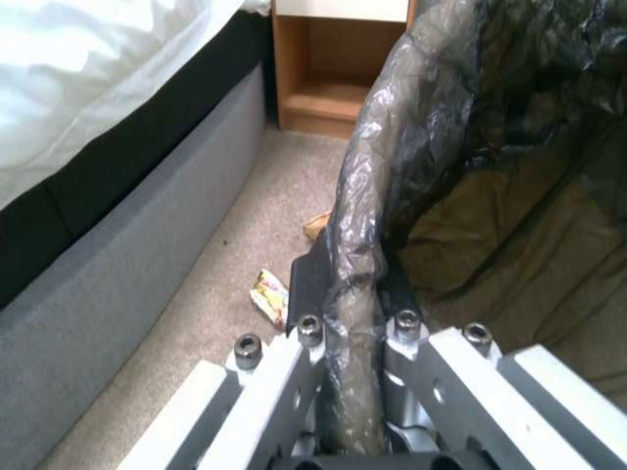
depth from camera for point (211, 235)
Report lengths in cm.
70.1 centimetres
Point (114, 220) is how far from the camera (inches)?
18.0 inches
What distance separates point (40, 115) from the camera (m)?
0.307 metres
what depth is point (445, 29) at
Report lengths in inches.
5.5 inches
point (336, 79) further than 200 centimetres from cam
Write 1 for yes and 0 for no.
0
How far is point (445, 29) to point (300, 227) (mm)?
590 millimetres
